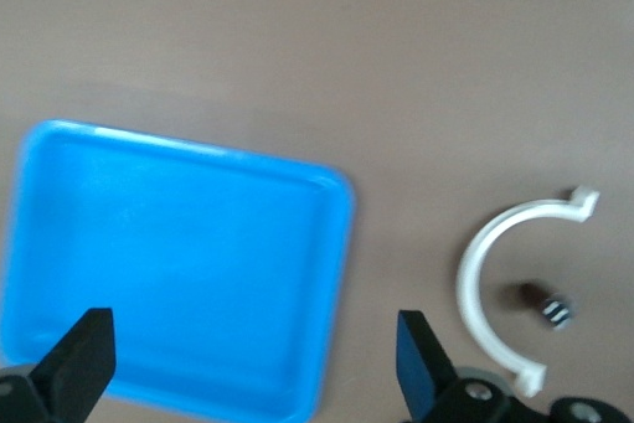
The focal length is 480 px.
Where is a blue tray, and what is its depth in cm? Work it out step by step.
Position in the image: (211, 247)
Endpoints: (6, 246), (334, 306)
Span in pixels = √((334 − 6)² + (306 − 246)²) = 333 px
Physical span ≈ 33.3 cm
Distance = focal length × physical span ÷ span in pixels = 480 × 33.3 ÷ 333 = 48.0 cm
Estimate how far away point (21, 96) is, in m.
0.504
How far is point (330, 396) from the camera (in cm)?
48.6
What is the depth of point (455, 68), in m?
0.467
